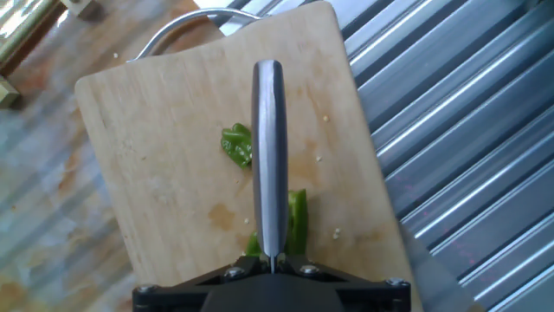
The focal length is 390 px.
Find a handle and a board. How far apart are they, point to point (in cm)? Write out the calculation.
Handle: at (270, 167), depth ≈ 15.3 cm
Board: at (160, 103), depth ≈ 34.0 cm
Offset in the image plane ≈ 11.1 cm
Depth offset = 34.0 - 15.3 = 18.7 cm
Straight-line distance = sqrt(offset in the image plane^2 + depth offset^2) = sqrt(11.1^2 + 18.7^2) = 21.7 cm
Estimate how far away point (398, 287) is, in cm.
12.1
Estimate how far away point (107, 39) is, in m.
0.355
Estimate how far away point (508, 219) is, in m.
0.353
